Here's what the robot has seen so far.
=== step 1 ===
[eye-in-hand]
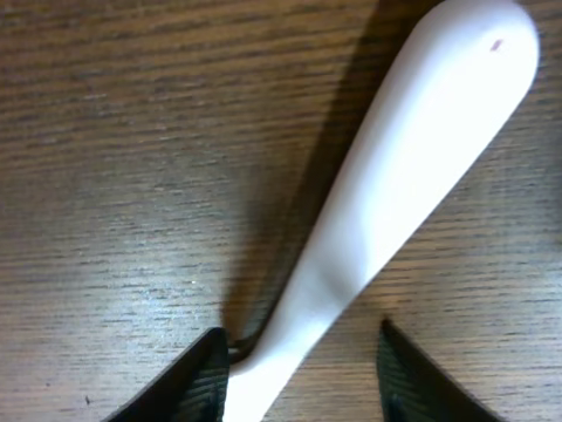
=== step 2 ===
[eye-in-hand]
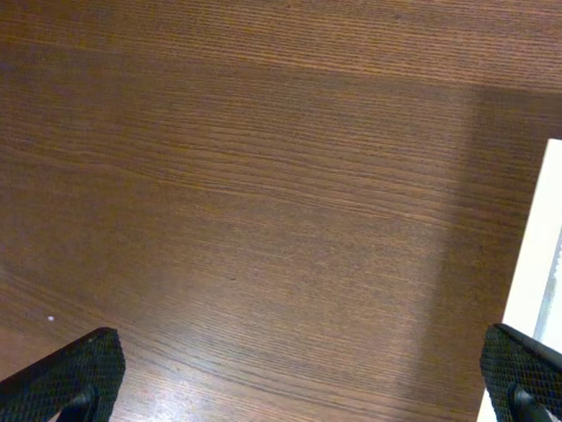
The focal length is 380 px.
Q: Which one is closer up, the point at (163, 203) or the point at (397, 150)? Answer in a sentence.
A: The point at (397, 150) sits closer.
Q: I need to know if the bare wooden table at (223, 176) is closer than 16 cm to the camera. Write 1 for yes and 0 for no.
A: 0
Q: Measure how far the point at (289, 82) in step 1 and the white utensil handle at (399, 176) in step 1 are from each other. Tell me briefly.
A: Somewhere around 2.6 cm.
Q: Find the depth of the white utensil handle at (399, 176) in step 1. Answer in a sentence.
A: That's 6.6 cm.
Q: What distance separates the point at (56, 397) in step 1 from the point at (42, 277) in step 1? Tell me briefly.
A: About 4.5 cm, straight-line.
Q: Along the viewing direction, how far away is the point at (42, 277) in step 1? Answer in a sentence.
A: It's 9.8 cm away.
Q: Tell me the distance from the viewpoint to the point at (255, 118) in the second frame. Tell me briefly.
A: Approximately 30.8 cm.
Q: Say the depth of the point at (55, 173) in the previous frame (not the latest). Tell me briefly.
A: 8.4 cm from the camera.
